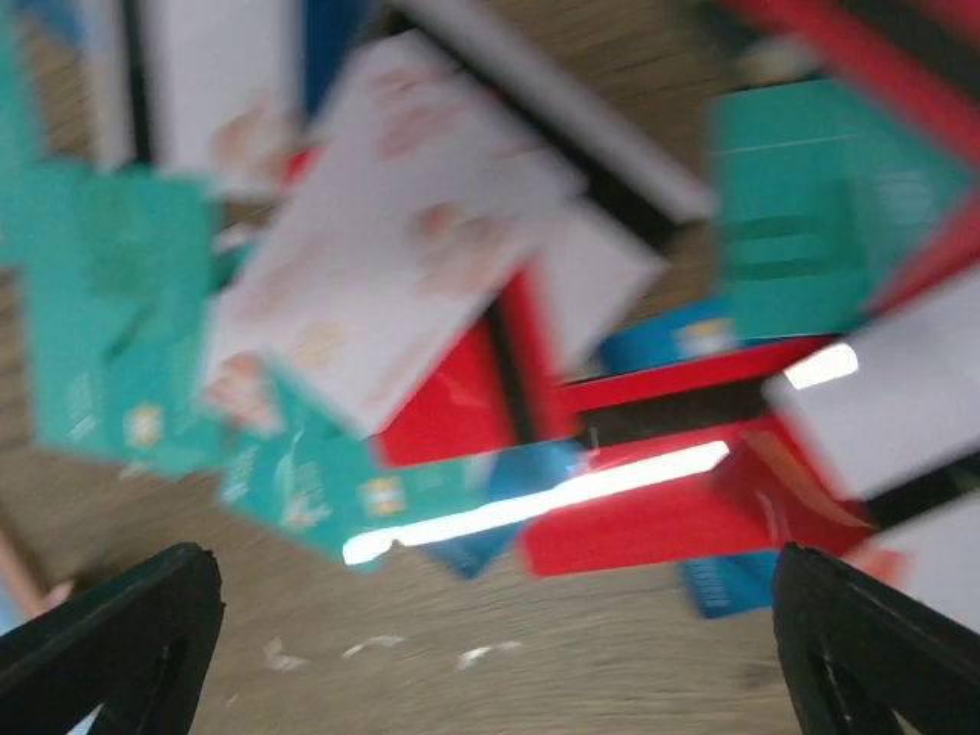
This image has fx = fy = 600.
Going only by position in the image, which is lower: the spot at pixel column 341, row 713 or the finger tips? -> the spot at pixel column 341, row 713
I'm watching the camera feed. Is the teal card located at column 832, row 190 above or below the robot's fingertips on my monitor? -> above
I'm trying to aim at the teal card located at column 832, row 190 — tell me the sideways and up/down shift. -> right 72 mm, then up 52 mm
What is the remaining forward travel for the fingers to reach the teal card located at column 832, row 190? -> around 61 mm
